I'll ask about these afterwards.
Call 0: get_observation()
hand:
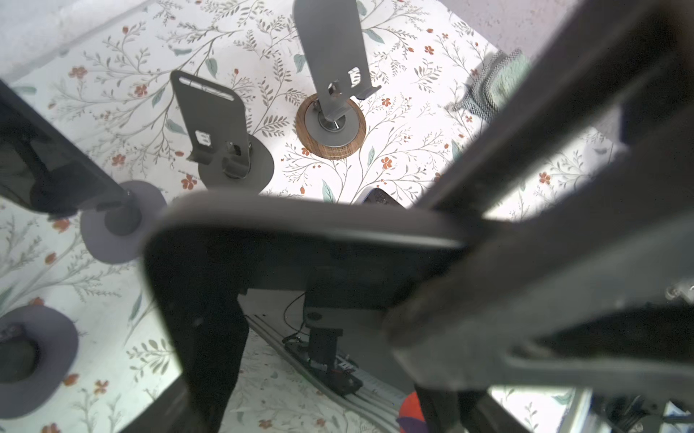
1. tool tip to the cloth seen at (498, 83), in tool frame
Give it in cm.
25.0 centimetres right, 8.9 centimetres up and 33.8 centimetres forward
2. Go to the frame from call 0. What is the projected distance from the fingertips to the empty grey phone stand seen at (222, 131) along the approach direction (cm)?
around 15.4 centimetres
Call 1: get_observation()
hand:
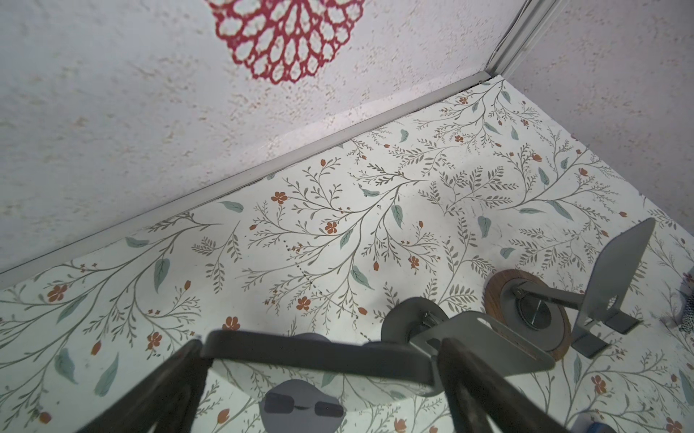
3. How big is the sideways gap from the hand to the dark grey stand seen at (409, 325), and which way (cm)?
8.1 centimetres right
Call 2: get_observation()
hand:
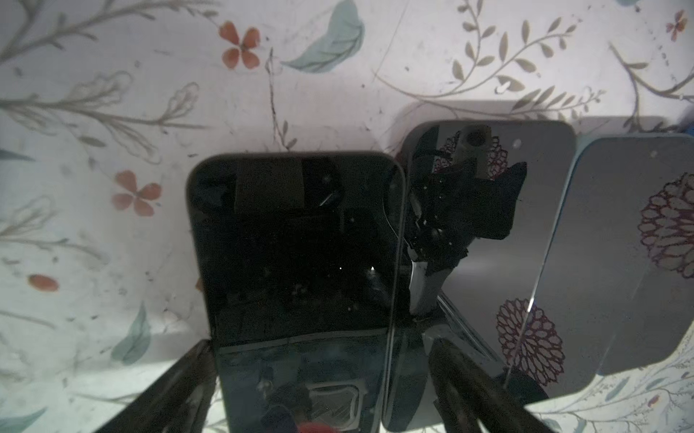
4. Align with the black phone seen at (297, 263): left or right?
left
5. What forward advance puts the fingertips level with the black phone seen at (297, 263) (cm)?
around 0.8 centimetres
